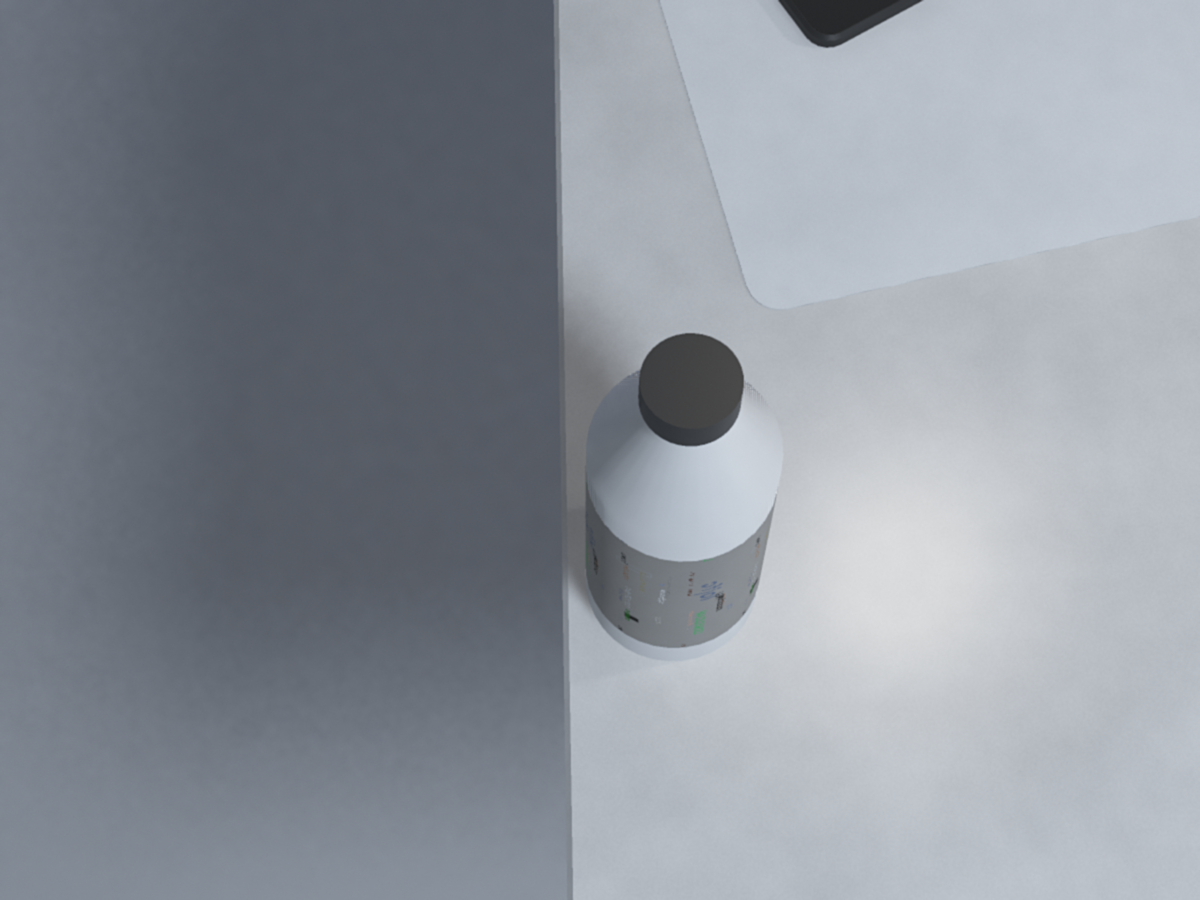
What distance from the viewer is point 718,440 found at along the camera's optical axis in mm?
699

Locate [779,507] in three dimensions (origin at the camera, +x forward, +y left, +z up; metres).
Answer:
(0.852, -0.064, -0.020)

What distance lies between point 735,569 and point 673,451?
74mm

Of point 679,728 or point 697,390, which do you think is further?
point 679,728

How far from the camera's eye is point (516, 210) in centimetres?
180.9

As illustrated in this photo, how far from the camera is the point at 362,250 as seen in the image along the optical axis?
179.6 centimetres

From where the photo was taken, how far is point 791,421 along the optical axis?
865mm

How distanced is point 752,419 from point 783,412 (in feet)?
0.50

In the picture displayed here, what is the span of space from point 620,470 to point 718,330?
0.570 feet

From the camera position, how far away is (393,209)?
5.935 feet

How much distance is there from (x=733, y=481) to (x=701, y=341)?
47mm

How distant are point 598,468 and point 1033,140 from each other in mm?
275

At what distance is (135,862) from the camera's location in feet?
5.30

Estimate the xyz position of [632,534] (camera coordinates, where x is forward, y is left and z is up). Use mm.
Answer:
(728, -10, -26)

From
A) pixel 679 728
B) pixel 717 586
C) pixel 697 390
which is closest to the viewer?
pixel 697 390

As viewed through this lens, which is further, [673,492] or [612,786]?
[612,786]

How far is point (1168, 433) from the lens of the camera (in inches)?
34.01

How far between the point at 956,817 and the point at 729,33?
1.034 ft

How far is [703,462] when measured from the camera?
702 mm

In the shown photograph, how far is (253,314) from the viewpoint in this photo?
177.5cm

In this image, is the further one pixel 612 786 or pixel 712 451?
pixel 612 786

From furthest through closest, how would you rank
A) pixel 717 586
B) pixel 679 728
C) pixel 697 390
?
pixel 679 728 → pixel 717 586 → pixel 697 390

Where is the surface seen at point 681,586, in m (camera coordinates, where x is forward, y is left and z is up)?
(0.758, -0.026, -0.043)
